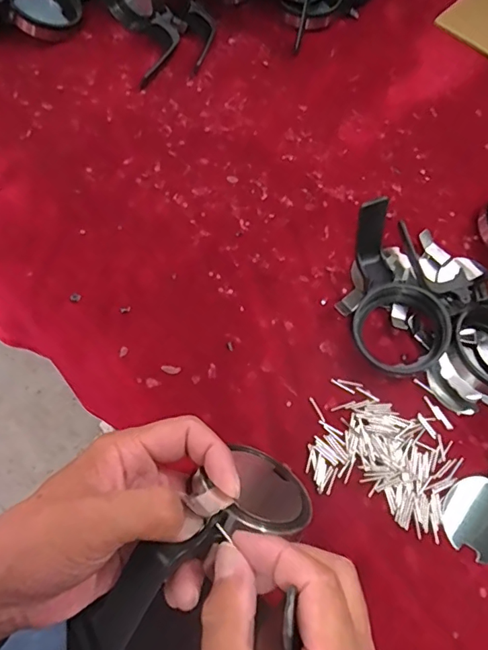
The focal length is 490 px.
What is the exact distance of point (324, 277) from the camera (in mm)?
419

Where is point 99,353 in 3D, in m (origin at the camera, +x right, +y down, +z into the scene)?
(-0.111, 0.022, 0.376)

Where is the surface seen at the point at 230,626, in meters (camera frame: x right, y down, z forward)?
(-0.006, 0.130, 0.212)

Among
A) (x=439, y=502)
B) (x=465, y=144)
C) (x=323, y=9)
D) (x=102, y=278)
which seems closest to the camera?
(x=439, y=502)

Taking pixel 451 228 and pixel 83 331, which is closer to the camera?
pixel 83 331

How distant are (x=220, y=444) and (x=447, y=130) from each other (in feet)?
1.409

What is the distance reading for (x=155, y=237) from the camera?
419 mm

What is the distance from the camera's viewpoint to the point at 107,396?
369 millimetres

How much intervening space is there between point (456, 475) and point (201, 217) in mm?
289

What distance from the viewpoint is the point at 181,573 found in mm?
243

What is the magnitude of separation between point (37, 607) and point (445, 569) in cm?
25.6

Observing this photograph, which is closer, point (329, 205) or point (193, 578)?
point (193, 578)

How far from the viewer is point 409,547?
335 mm

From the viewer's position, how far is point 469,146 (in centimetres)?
51.1

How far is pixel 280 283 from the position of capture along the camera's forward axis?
1.356 feet

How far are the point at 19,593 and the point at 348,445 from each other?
22.6cm

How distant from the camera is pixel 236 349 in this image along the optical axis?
1.253ft

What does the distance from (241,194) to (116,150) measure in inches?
4.83

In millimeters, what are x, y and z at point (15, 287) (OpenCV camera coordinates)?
(-184, -31, 398)

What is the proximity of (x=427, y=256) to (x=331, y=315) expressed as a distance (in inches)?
4.28

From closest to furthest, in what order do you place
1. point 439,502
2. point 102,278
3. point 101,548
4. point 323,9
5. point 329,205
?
1. point 101,548
2. point 439,502
3. point 102,278
4. point 329,205
5. point 323,9

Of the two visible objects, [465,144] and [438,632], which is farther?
[465,144]

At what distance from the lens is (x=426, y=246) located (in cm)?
43.5
